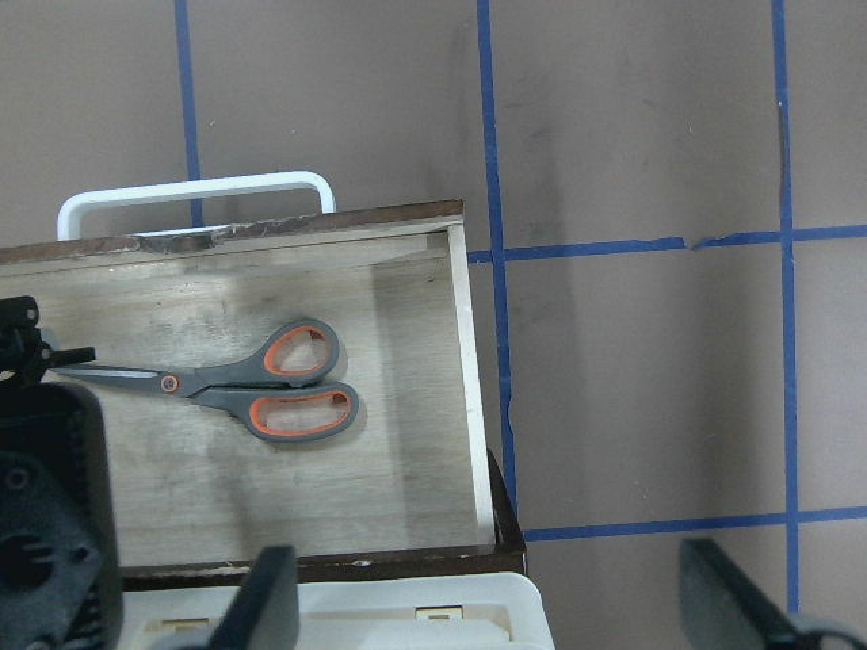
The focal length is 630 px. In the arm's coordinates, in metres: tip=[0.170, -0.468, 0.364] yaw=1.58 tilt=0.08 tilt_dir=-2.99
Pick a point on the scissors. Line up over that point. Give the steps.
Scissors: at (272, 389)
Going straight down, the gripper lands at: (461, 407)
Error right in the image ≈ -0.123 m
Error up in the image ≈ 0.014 m
Image right, in the arm's axes = (cos(yaw), sin(yaw)) = (cos(1.58), sin(1.58)) = (-0.009, 1.000)
Image up, in the arm's axes = (-sin(yaw), cos(yaw)) = (-1.000, -0.009)
Move = error right × image right + error up × image up = -0.123 × (-0.009, 1.000) + 0.014 × (-1.000, -0.009) = (-0.013, -0.123) m
Goal = tip + move = (0.170, -0.468) + (-0.013, -0.123) = (0.157, -0.591) m
Length of the move = √((-0.013)² + (-0.123)²) = 0.124 m
Lined up to begin with (within 0.02 m)? 0.124 ≥ 0.02, so no
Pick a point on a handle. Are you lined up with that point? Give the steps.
Handle: at (295, 413)
Going straight down, the gripper lands at: (461, 407)
Error right in the image ≈ -0.109 m
Error up in the image ≈ -0.003 m
Image right, in the arm's axes = (cos(yaw), sin(yaw)) = (cos(1.58), sin(1.58)) = (-0.009, 1.000)
Image up, in the arm's axes = (-sin(yaw), cos(yaw)) = (-1.000, -0.009)
Move = error right × image right + error up × image up = -0.109 × (-0.009, 1.000) + (-0.003) × (-1.000, -0.009) = (0.004, -0.109) m
Goal = tip + move = (0.170, -0.468) + (0.004, -0.109) = (0.174, -0.577) m
Length of the move = √(0.004² + (-0.109)²) = 0.109 m
Lined up (within 0.02 m)? 0.109 ≥ 0.02, so no
